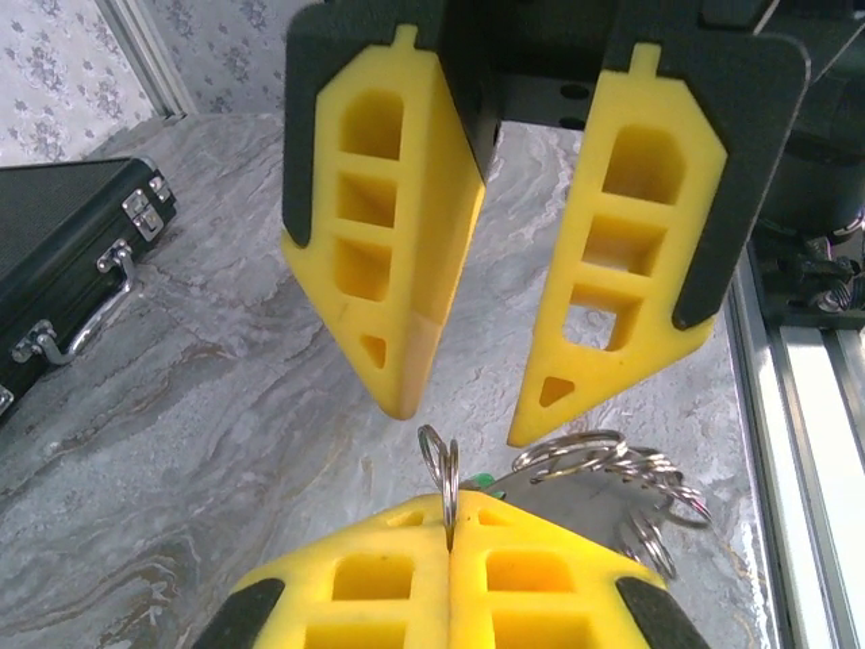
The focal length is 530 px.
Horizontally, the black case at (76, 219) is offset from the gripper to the left.
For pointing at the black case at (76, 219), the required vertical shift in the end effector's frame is down.
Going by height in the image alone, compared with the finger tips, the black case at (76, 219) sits higher.
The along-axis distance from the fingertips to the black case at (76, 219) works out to 339 mm.
